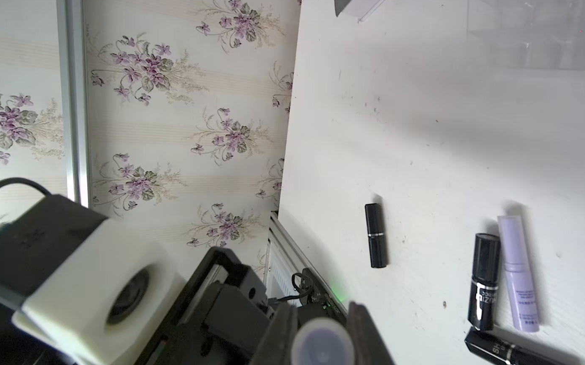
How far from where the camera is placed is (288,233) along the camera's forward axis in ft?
2.139

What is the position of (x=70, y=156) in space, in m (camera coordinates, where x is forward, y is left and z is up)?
(0.527, 0.383, 0.046)

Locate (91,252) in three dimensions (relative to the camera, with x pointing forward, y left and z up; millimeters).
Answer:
(97, 63, -20)

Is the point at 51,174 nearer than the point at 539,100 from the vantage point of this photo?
No

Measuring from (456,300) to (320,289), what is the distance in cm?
26.3

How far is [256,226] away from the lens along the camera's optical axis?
764mm

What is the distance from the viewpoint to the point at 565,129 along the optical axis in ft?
0.615

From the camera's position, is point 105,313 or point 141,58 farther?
point 141,58

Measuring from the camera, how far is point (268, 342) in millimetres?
79

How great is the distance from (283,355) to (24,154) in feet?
2.121

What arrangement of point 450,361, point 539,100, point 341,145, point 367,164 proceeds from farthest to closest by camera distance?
point 341,145
point 367,164
point 450,361
point 539,100

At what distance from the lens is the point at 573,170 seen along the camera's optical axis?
0.185 meters

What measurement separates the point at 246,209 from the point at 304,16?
0.443 meters

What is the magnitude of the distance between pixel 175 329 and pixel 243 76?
1.815 ft

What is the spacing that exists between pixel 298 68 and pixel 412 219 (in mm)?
394

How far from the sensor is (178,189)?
65.8 cm

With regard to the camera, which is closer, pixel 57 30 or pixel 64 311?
pixel 64 311

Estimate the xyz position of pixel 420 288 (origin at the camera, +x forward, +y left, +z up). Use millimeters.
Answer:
(317, -145, -111)

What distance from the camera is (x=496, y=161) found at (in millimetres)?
234

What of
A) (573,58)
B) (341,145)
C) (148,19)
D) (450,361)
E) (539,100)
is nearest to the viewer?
(573,58)

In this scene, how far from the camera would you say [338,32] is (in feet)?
1.471

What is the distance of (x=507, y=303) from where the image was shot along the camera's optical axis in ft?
0.765
